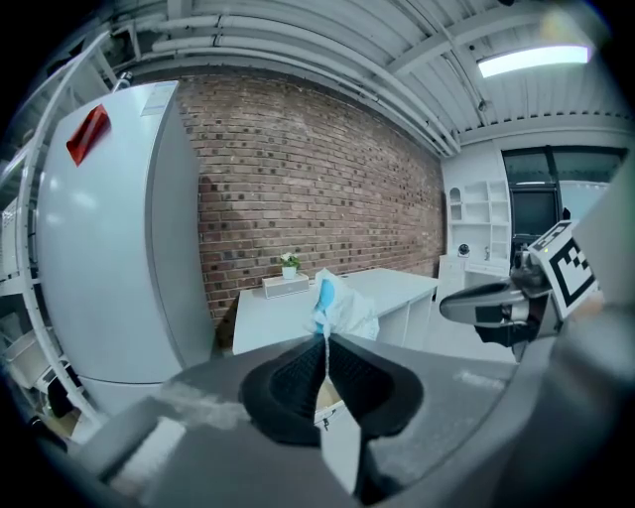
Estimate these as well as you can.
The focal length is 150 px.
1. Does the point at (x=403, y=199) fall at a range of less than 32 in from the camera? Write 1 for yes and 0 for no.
0
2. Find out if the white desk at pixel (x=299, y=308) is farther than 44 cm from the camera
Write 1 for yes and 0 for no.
1
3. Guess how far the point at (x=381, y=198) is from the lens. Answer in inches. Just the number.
52.6
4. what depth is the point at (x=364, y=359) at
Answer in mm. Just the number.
71
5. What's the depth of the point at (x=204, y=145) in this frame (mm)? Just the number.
641
